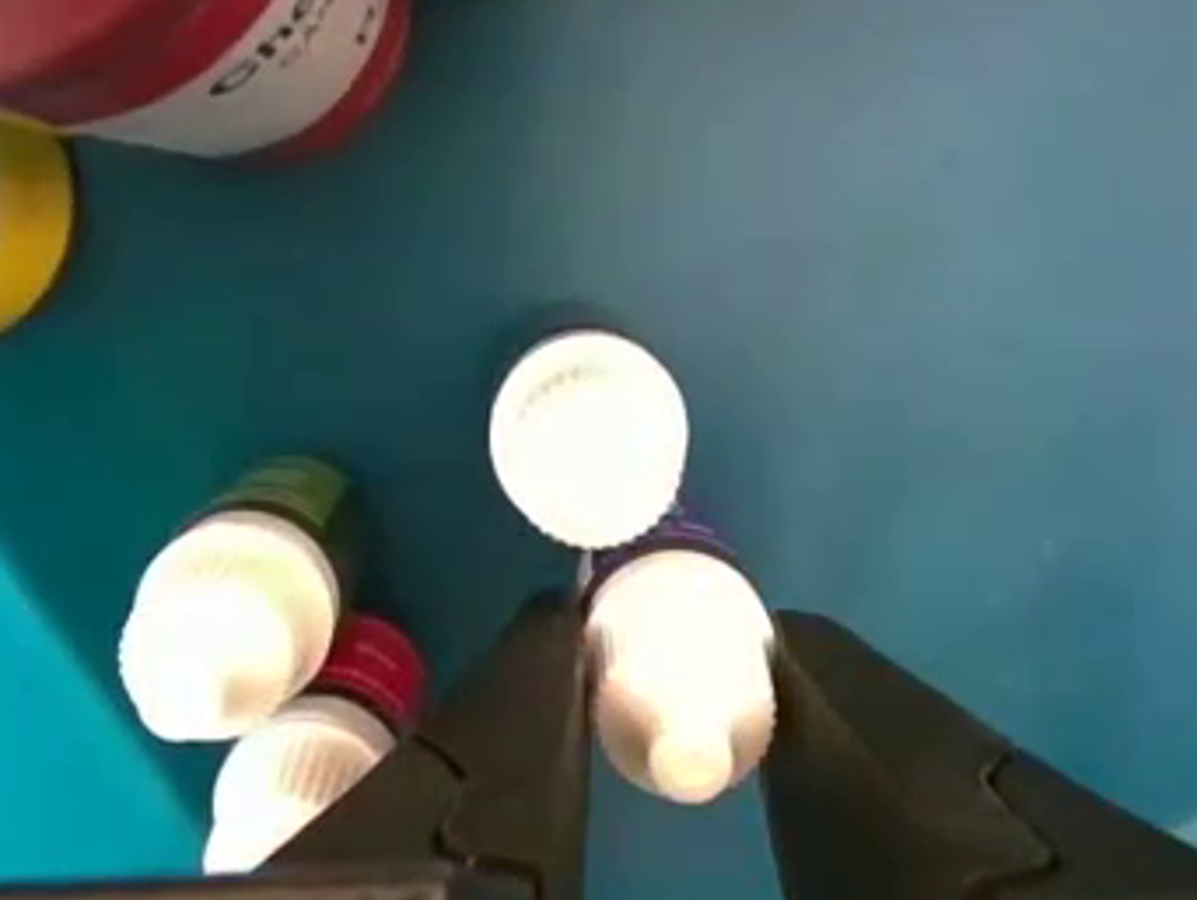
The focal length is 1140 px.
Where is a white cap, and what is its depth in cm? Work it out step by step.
Position in the image: (586, 421)
Edges: (518, 364), (664, 510)
Apparent size = √((664 - 518)² + (510 - 364)²) = 206 px
Physical size ≈ 1.8 cm
Distance = focal length × physical size / apparent size = 1140 × 1.8 / 206 = 10.0 cm
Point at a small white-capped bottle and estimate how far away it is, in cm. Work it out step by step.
Position in the image: (680, 628)
Edges: (593, 656), (768, 656)
Apparent size = 768 - 593 = 175 px
Physical size ≈ 1.5 cm
Distance = focal length × physical size / apparent size = 1140 × 1.5 / 175 = 9.8 cm
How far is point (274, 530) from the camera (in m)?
0.10
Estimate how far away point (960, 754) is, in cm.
7.4
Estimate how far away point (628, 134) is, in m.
0.13
